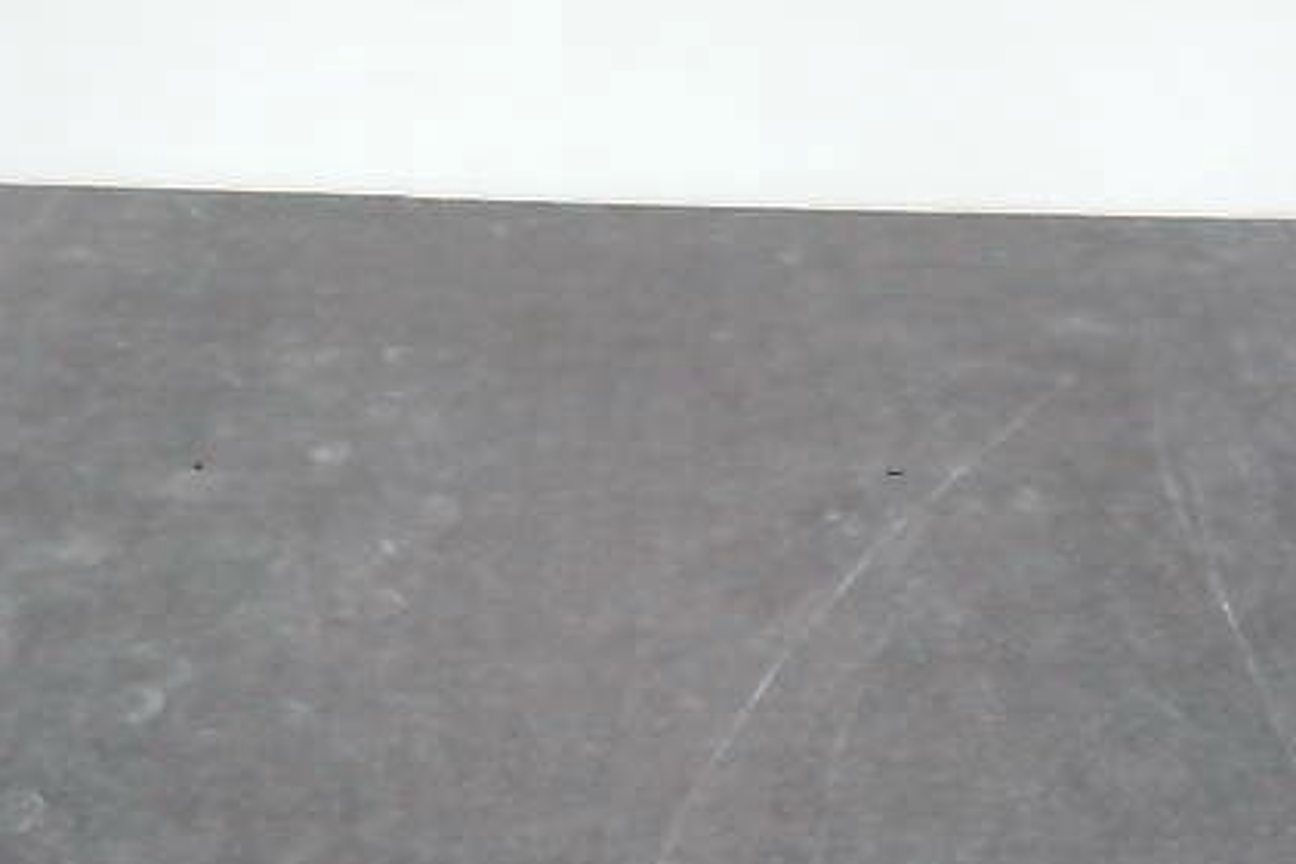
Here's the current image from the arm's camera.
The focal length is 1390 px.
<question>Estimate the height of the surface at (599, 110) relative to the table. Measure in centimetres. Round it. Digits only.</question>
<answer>5</answer>
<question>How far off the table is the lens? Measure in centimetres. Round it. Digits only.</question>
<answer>21</answer>
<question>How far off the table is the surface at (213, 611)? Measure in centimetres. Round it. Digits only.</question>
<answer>0</answer>
